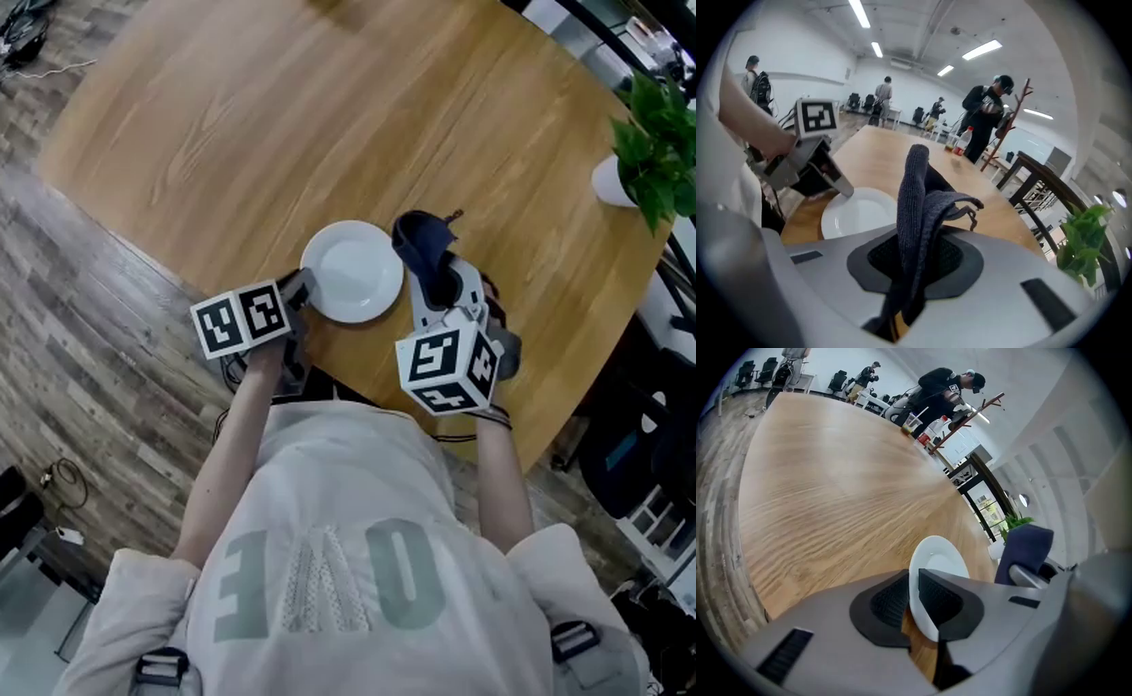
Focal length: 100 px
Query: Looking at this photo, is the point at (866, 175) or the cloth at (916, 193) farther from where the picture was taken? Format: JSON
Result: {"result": "point at (866, 175)"}
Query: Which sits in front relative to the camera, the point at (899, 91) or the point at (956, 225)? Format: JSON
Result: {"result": "point at (956, 225)"}
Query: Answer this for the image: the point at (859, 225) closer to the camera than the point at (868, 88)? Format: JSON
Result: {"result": true}
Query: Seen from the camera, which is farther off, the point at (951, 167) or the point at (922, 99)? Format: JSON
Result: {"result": "point at (922, 99)"}
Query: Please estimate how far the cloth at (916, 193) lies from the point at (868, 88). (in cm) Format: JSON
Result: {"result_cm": 575.7}
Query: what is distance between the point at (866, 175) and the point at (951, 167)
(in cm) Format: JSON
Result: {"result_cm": 39.2}
